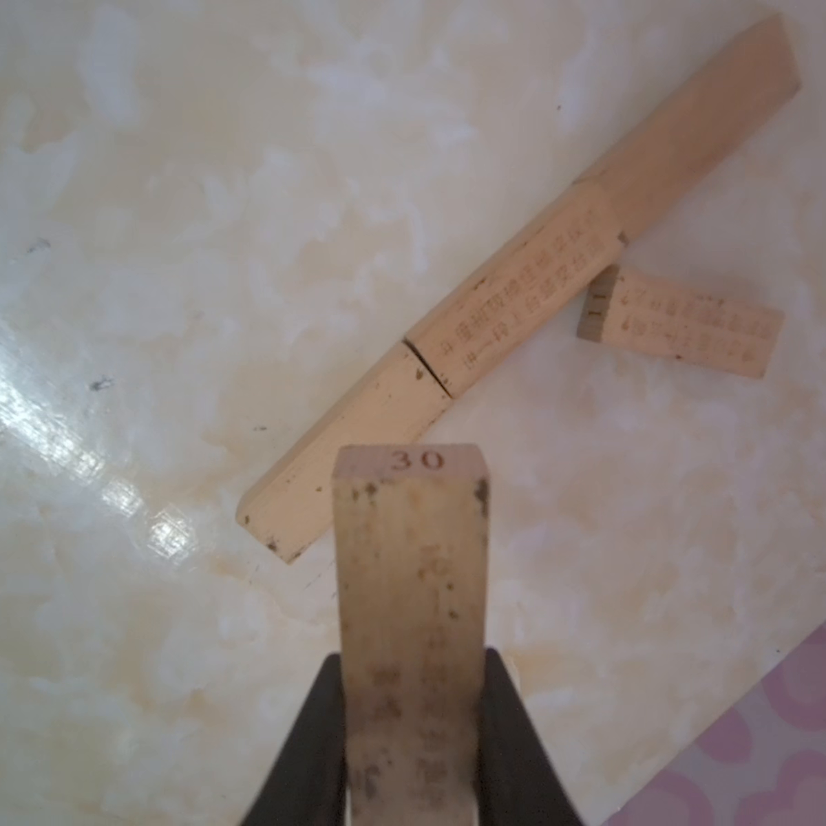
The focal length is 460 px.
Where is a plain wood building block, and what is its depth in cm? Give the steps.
Pixel: (396, 400)
Edges: (257, 538), (427, 371)
Size in pixels = √((427 − 257)² + (538 − 371)²) = 238 px
Physical size ≈ 7.5 cm
Depth = focal length × physical size ÷ size in pixels = 460 × 7.5 ÷ 238 = 14.5 cm
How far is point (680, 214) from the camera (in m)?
0.170
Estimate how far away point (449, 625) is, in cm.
7.6
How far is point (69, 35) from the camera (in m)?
0.119
